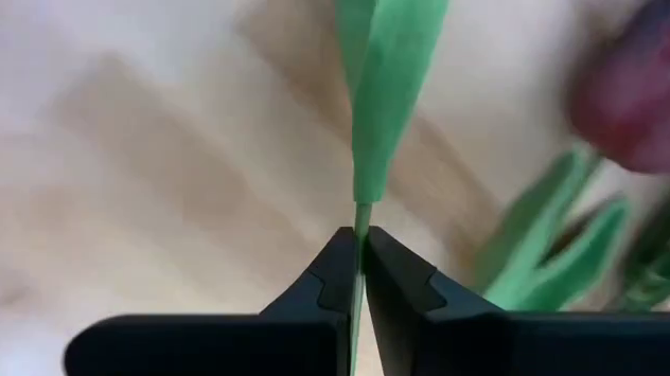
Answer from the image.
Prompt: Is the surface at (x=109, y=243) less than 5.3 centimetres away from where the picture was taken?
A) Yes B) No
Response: B

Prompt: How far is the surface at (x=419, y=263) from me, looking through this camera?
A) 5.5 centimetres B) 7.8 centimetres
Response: B

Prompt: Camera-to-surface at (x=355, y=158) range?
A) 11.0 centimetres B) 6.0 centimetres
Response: A

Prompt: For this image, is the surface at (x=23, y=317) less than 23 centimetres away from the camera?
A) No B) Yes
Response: B

